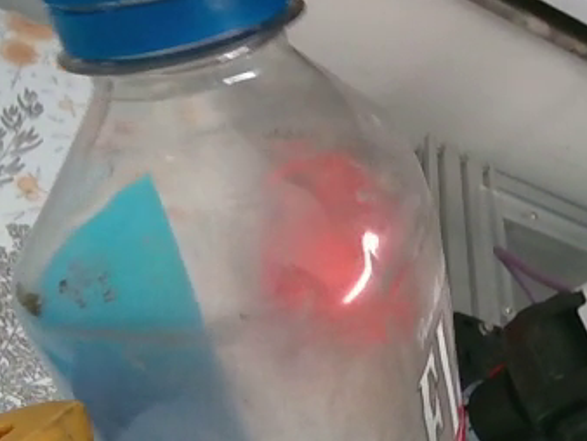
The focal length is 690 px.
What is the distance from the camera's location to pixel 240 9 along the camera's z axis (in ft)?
0.256

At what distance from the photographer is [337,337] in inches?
3.39

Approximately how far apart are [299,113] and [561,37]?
2.234 ft

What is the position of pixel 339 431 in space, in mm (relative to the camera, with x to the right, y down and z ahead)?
(6, 28, 92)

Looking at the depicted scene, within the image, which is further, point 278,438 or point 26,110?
point 26,110

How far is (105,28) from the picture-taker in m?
0.076

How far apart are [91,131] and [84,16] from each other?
1.5 cm

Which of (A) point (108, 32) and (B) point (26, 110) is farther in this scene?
(B) point (26, 110)

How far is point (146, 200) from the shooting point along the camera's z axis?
0.081m

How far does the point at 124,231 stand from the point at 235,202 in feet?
0.043

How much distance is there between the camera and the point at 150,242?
0.265ft

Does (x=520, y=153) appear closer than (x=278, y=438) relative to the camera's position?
No

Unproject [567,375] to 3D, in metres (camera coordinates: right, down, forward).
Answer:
(0.171, 0.097, 0.418)

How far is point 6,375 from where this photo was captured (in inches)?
16.63

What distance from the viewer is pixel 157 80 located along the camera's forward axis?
0.080m

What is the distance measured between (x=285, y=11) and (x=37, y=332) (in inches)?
1.99

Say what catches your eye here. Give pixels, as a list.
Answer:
- clear bottle (268, 334)

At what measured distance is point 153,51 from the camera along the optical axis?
0.077 meters
